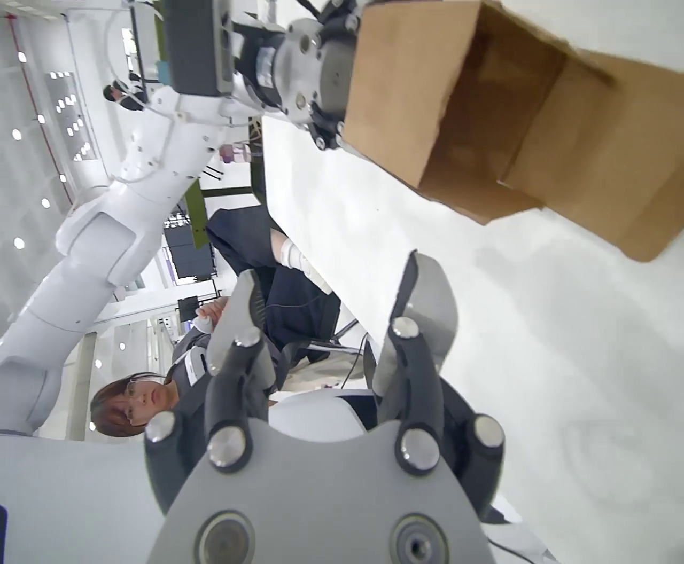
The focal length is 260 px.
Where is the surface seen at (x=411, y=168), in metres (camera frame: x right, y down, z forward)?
(0.041, -0.053, 0.137)

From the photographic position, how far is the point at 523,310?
0.178 meters

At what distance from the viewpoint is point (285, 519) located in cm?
4.3

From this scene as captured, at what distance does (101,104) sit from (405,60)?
699.2cm

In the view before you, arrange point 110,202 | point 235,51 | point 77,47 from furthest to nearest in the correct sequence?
point 77,47
point 110,202
point 235,51

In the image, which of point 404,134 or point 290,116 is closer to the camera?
point 404,134

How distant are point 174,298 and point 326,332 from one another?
19.052 feet

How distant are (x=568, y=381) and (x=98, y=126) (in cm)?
719.3

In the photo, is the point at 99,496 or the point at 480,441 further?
the point at 99,496

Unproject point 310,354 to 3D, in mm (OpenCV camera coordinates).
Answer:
(-97, 337, 952)

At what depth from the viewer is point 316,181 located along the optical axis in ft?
1.327

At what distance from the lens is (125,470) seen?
257 millimetres

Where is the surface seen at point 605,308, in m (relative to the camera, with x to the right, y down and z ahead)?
(0.158, 0.026, 0.134)

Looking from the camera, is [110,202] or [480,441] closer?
[480,441]

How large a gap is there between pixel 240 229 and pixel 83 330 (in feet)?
1.492

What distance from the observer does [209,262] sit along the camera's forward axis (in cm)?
514.7

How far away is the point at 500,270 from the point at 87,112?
282.03 inches

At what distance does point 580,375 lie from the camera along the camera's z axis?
15.2cm

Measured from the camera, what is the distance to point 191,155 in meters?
0.289

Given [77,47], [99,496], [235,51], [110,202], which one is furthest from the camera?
[77,47]

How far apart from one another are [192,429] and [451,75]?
15.9 cm

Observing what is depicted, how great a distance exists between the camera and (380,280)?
32.6cm

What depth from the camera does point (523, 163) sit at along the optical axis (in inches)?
6.13
